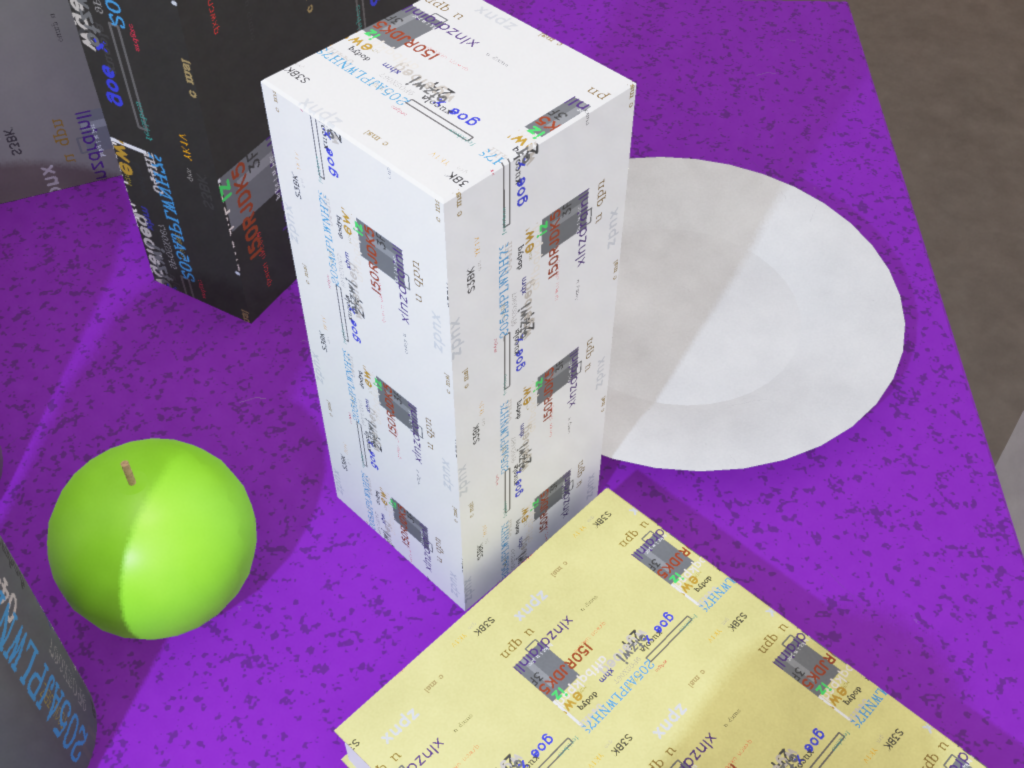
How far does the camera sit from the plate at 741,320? About 51.3 cm.
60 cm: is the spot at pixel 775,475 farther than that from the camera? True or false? False.
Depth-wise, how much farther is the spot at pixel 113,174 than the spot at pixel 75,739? About 21.7 cm.
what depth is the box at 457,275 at About 30.1 cm.
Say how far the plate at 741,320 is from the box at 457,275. About 24.1 cm.
